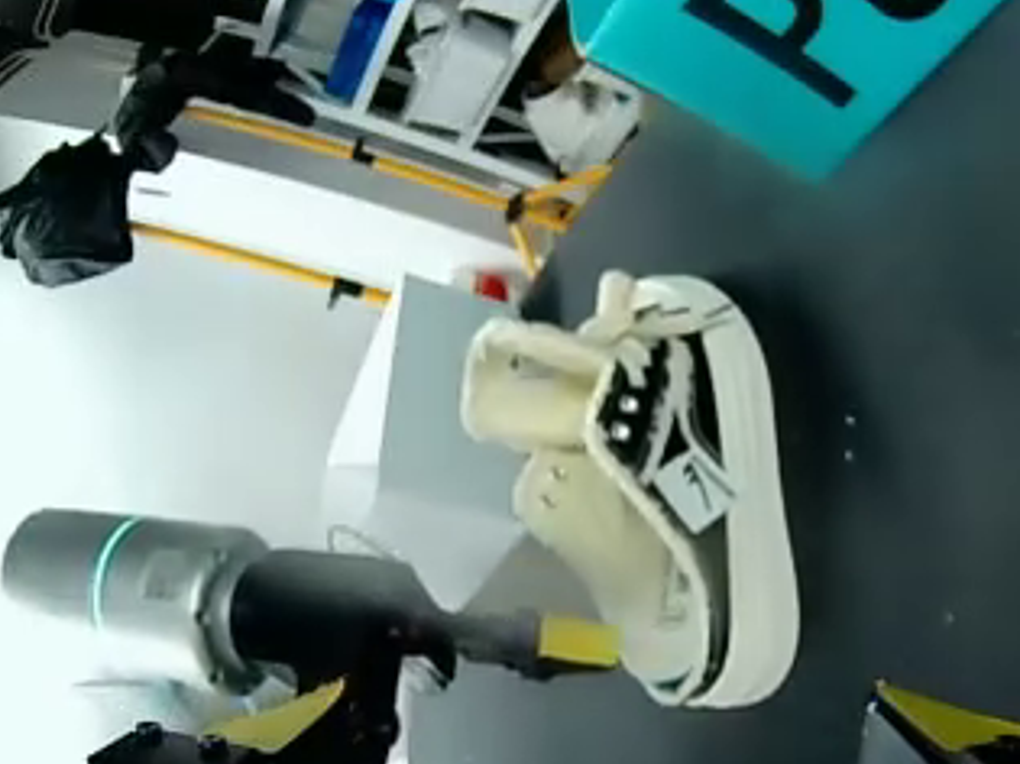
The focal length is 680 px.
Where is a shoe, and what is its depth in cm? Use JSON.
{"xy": [636, 419], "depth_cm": 30.9}
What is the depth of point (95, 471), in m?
1.439
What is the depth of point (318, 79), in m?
2.236
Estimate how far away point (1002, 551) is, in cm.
22.2
